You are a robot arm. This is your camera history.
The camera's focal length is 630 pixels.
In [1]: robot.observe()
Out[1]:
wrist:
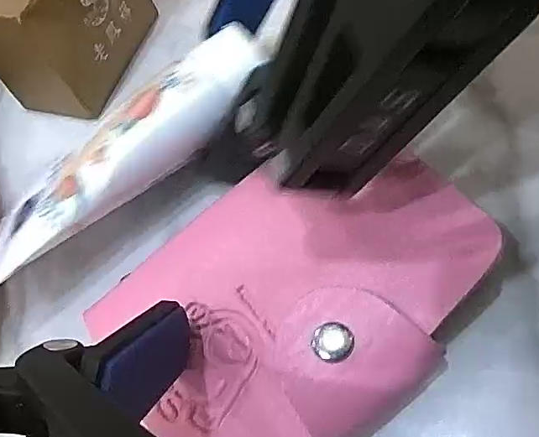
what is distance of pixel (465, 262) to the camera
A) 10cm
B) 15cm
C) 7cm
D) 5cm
B

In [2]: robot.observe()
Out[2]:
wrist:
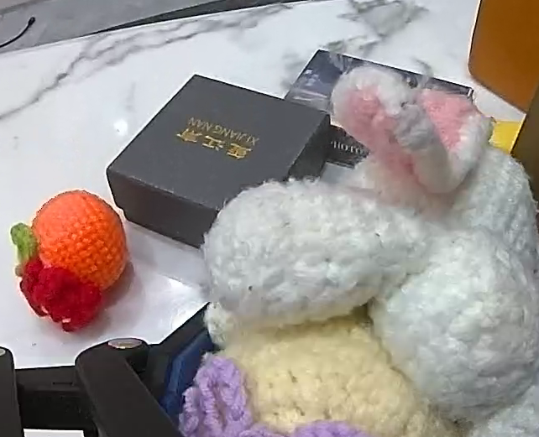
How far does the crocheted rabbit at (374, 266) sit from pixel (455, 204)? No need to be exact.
3cm

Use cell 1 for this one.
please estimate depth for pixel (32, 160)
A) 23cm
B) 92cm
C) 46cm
A

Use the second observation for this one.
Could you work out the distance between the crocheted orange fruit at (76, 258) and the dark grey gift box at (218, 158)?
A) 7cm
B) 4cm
A

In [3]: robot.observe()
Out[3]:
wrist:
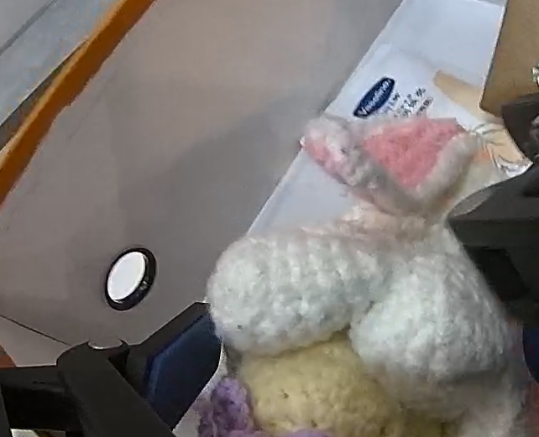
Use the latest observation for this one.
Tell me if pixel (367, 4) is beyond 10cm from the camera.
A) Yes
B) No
A

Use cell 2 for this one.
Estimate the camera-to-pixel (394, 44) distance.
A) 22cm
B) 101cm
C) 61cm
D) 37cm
D

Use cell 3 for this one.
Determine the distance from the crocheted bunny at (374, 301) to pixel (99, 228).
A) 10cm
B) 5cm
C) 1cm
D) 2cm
A

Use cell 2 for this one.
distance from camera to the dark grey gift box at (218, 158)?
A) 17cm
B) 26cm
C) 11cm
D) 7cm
B

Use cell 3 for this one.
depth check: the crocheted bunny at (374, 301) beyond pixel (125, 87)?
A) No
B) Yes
A

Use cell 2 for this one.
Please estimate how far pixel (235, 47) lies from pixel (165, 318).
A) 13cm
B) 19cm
B

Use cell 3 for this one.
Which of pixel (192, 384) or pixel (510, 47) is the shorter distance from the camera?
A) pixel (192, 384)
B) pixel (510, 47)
A

